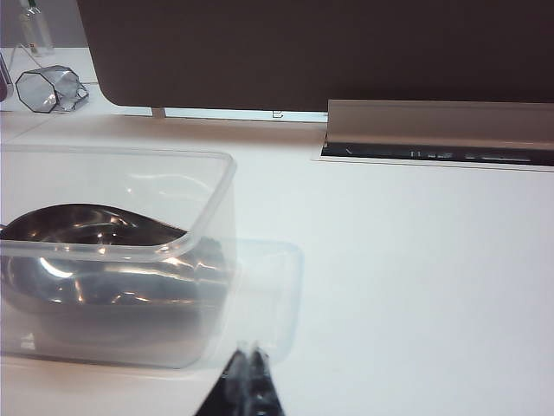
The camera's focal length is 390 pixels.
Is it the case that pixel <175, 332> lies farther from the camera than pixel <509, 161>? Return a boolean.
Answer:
False
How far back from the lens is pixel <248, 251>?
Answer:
Approx. 37.5 cm
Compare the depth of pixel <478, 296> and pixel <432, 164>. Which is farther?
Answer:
Pixel <432, 164>
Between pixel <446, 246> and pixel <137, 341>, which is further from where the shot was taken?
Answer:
Pixel <446, 246>
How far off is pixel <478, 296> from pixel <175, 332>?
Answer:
Approx. 23.5 cm
